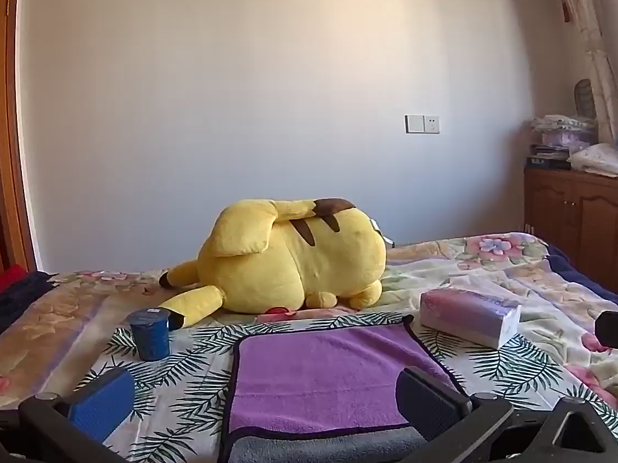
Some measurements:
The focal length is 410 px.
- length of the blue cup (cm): 7.9
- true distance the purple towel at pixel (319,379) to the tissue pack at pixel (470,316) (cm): 25.3
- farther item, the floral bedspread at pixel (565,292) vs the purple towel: floral bedspread
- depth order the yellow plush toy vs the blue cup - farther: yellow plush toy
